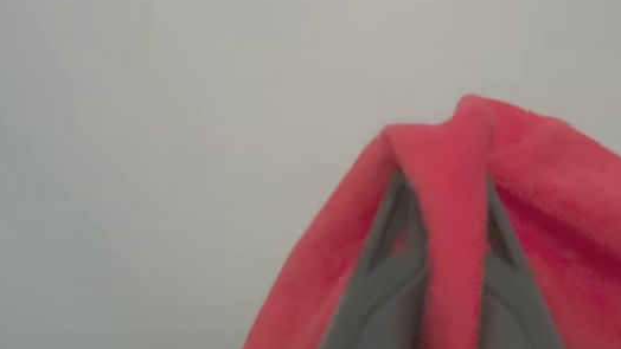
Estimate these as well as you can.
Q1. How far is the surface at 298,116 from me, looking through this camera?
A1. 56.7 centimeters

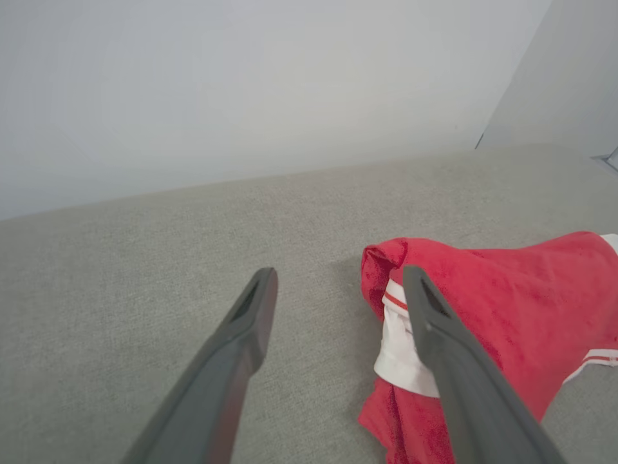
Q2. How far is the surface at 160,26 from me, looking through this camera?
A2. 36.1 centimeters

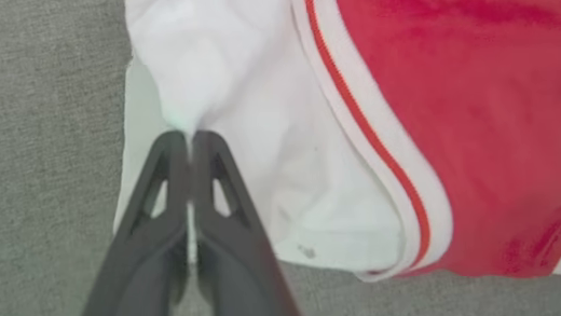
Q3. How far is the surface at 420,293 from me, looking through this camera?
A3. 20.6 centimeters

